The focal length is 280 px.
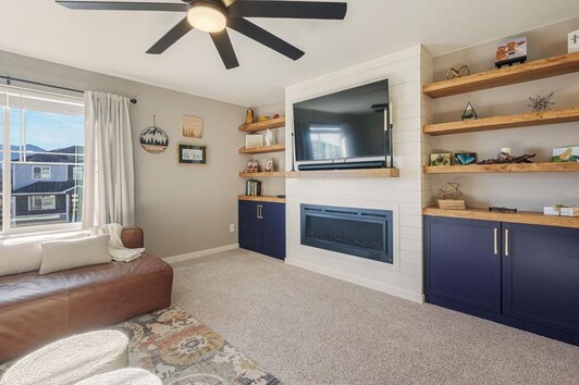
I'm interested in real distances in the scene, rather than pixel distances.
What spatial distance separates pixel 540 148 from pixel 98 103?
15.5 ft

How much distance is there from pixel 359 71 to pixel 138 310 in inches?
131

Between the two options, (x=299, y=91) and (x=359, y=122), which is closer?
(x=359, y=122)

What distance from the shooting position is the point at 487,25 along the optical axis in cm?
224

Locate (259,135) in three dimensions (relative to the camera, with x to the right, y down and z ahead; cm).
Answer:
(-50, -100, 478)

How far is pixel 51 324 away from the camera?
2.20 metres

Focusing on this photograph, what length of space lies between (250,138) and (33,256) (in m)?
3.13

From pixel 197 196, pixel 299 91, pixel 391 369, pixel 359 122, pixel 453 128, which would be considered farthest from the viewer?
pixel 197 196

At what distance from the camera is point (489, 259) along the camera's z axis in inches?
93.5

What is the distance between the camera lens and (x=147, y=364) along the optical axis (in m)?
1.98

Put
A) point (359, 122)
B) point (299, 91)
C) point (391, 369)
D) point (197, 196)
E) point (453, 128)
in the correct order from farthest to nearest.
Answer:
point (197, 196) > point (299, 91) > point (359, 122) > point (453, 128) > point (391, 369)

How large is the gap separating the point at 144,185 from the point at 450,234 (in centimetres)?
382

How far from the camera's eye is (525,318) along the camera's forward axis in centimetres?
221

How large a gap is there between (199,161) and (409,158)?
3145 millimetres

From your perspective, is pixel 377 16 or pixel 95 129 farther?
pixel 95 129

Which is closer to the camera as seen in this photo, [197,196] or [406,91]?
[406,91]

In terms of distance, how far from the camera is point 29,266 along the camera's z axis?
264cm

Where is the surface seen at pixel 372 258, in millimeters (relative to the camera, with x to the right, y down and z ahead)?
(950, 733, 3134)

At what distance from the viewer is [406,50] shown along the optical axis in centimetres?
273

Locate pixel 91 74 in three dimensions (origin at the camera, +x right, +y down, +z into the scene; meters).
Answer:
(-2.42, -1.47, 3.50)

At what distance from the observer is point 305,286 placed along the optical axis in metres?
3.26

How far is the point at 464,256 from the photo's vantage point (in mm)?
2514

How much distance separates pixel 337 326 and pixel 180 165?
320 centimetres
